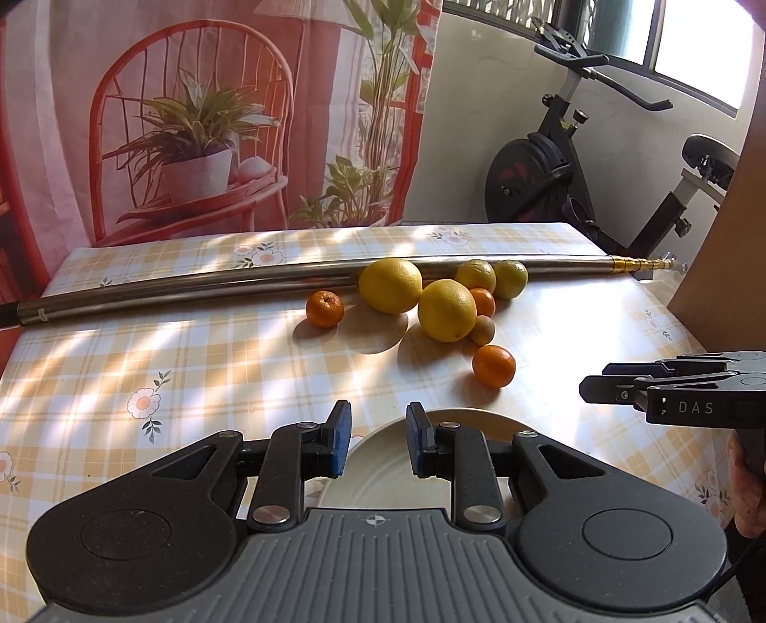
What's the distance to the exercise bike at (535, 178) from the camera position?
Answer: around 1.135 m
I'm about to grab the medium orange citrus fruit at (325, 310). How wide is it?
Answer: around 0.035 m
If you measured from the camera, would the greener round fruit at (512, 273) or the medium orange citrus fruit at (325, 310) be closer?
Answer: the medium orange citrus fruit
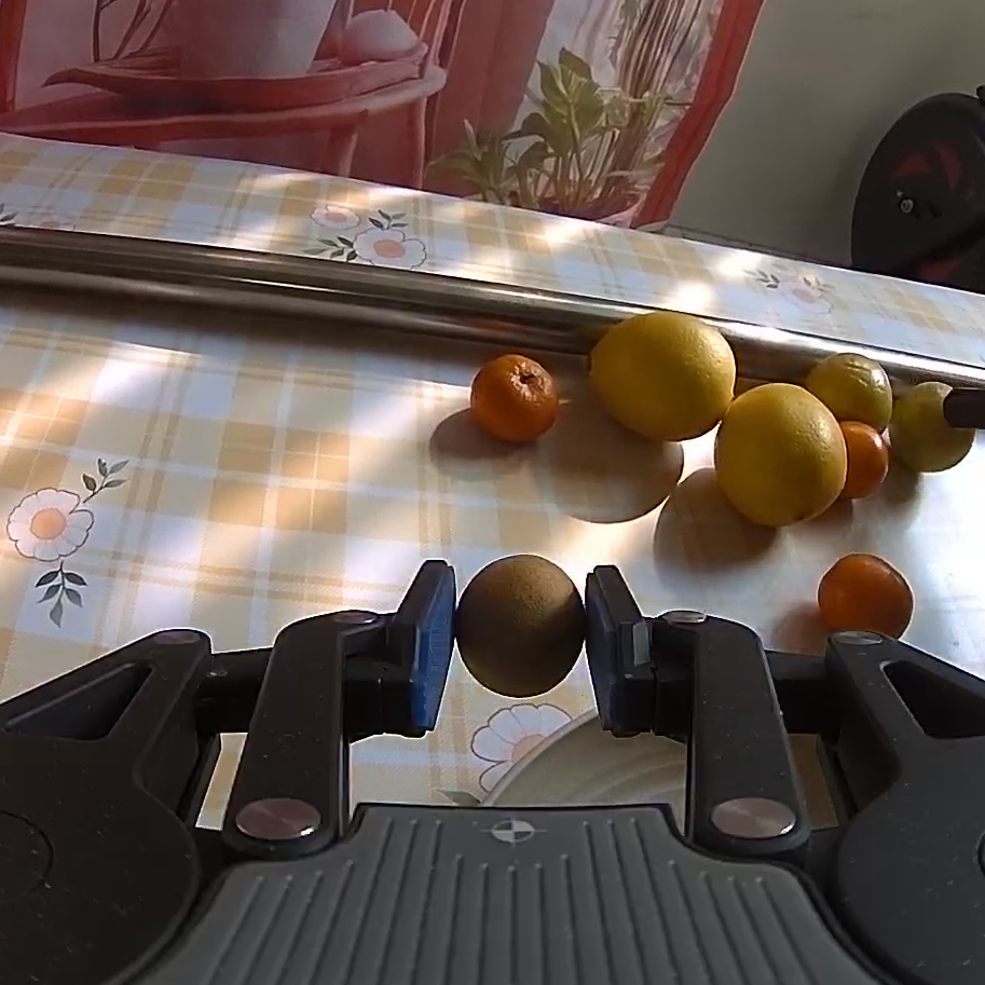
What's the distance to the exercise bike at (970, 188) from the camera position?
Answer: around 1.141 m
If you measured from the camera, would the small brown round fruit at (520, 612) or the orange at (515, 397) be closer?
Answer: the small brown round fruit
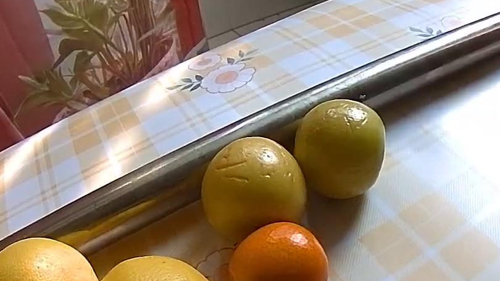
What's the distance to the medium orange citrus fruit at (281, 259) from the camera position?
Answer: around 0.171 m
